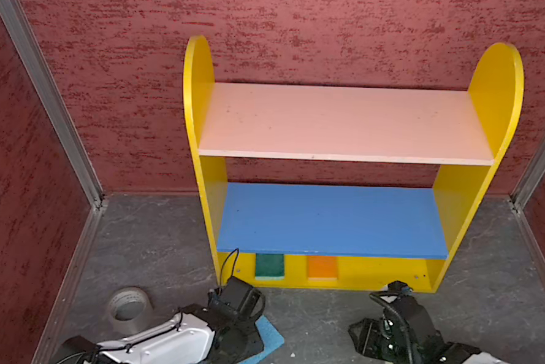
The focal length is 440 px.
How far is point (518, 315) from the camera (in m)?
1.01
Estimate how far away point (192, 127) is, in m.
0.70
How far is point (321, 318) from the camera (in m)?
1.00
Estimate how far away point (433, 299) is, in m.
1.04
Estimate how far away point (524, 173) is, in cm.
121.2
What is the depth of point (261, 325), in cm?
96.8
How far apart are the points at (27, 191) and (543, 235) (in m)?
1.27
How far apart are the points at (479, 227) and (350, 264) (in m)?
0.38
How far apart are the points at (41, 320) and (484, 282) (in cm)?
104.3
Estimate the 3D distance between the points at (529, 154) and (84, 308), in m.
1.18
